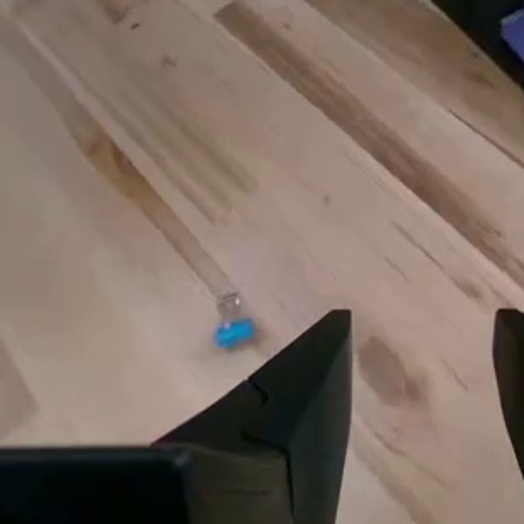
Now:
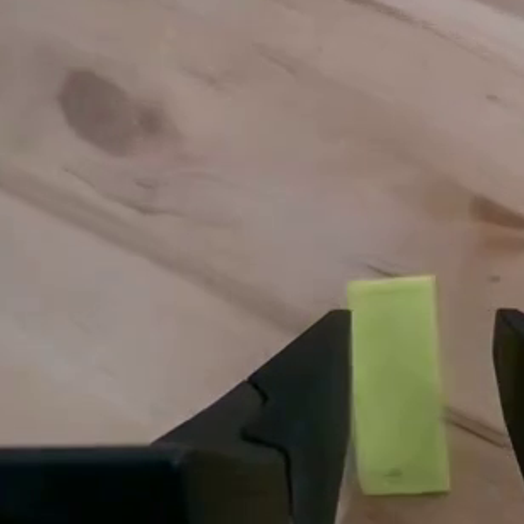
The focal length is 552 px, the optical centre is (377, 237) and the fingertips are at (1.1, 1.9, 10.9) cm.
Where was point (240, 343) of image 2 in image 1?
out of view
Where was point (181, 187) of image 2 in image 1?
[416, 442]
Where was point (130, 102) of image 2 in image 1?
[403, 373]
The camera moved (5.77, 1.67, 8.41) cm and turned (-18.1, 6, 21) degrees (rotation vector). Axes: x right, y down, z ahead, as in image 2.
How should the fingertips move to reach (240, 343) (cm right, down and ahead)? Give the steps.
In image 1: out of view, so can't triangulate
Estimated depth ≈ 13.5 cm
Right of the camera = (x - centre x) × depth / focal length = (240 - 377) × 13.5 / 552 = -3.4 cm
Down from the camera = (y - centre y) × depth / focal length = (343 - 237) × 13.5 / 552 = 2.6 cm
Offset = (right, down, depth) - fingertips = (-3.4, 2.6, 13.5) - (1.1, 1.9, 10.9) = (-4.5, 0.7, 2.6) cm
If I closed now, would that point be between the fingertips? no
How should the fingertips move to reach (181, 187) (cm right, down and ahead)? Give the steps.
In image 1: (416, 442)
Lens distortion: small
With the camera's turn undone = (416, 442) rotated by (18.1, -6, -21) degrees = (394, 247)
Shift in x = 394 - 181 = 213 px
Pixels from centre = 394 - 377 = 17 px
Depth = (focal length × move right - pixels from centre × move ahead) / shift = (552 × 5.77 - 17 × 8.41) / 213 = (3185.04 - 142.97) / 213 = 3042.07 / 213 = 14.3 cm
Right of the camera = (x - centre x) × depth / focal length = (181 - 377) × 14.3 / 552 = -5.1 cm
Down from the camera = (y - centre y) × depth / focal length = (187 - 237) × 14.3 / 552 = -1.3 cm
Offset = (right, down, depth) - fingertips = (-5.1, -1.3, 14.3) - (1.1, 1.9, 10.9) = (-6.2, -3.2, 3.4) cm
If I closed now, would that point be between the fingertips? no
